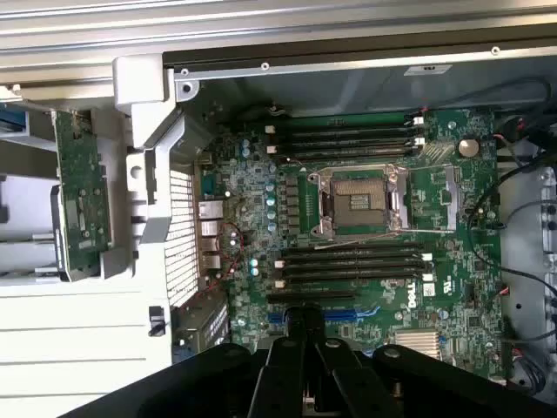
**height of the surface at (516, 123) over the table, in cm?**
3.3 centimeters

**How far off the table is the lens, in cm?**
37.3 centimeters

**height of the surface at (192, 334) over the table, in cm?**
12.3 centimeters

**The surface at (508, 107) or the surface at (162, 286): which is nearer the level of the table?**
The surface at (508, 107)

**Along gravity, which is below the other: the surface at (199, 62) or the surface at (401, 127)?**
The surface at (401, 127)

